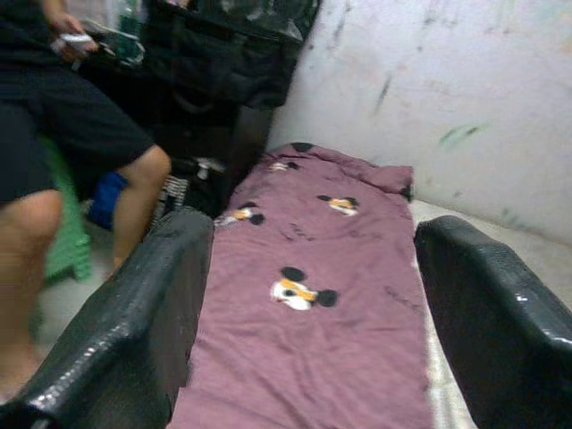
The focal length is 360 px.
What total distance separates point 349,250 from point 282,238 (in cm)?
16.3

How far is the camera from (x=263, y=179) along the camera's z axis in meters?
1.177

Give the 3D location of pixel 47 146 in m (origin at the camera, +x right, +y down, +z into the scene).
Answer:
(-0.593, -0.161, 0.910)

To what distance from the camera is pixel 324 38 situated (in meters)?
1.297

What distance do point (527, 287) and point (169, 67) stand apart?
44.78 inches

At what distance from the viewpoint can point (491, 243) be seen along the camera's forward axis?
7.6 cm

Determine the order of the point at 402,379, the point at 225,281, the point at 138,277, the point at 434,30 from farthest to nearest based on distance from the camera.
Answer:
1. the point at 434,30
2. the point at 225,281
3. the point at 402,379
4. the point at 138,277

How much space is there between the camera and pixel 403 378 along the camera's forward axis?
558mm

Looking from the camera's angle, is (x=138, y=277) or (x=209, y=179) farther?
(x=209, y=179)

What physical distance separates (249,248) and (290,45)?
0.614m

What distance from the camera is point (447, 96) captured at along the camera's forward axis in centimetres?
126.7

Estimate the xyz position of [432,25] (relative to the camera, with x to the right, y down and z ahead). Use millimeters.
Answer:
(481, -612, 1205)

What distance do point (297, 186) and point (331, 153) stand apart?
0.312m

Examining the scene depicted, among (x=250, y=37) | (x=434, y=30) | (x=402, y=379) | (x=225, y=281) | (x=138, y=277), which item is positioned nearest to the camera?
(x=138, y=277)

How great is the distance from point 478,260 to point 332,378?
1.699 feet

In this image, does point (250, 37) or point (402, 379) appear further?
point (250, 37)

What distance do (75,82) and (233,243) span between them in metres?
0.567

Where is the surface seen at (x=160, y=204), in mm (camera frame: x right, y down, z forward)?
(-422, -22, 1225)

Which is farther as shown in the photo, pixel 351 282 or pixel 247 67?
pixel 247 67

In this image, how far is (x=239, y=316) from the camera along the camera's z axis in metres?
0.607

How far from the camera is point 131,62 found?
4.141 feet

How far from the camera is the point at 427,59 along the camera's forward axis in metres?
1.243

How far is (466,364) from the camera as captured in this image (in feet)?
0.253
